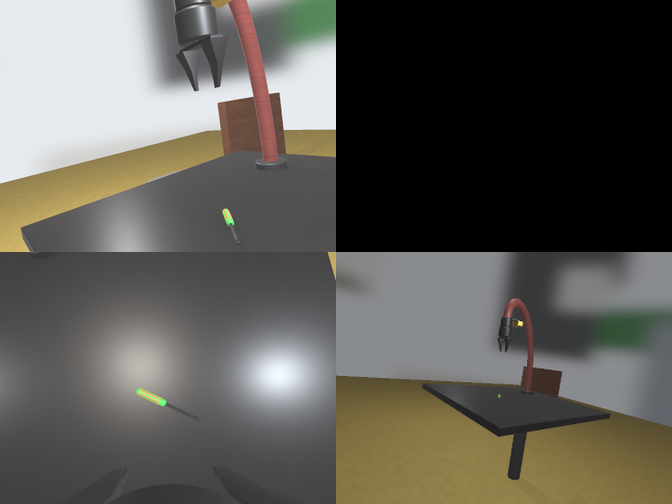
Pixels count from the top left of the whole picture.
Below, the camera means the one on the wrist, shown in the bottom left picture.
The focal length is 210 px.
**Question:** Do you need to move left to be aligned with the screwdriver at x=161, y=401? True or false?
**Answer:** True.

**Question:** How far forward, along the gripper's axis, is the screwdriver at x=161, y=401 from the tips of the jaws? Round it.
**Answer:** Around 0.23 m.

